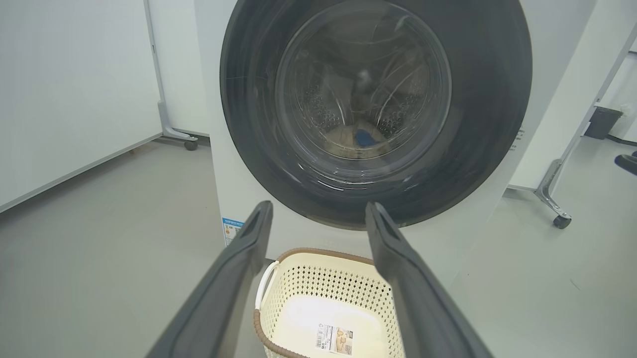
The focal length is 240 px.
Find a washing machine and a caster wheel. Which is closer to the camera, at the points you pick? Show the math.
Washing machine: pixel (379, 97), depth ≈ 45.3 cm
Caster wheel: pixel (560, 222), depth ≈ 95.4 cm
Compare the depths: 45.3 < 95.4
Closer to the camera: washing machine
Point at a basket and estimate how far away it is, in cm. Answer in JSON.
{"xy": [324, 305], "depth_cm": 58.5}
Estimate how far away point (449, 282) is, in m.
0.57
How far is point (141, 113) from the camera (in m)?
1.14
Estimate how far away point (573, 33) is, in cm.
31.3
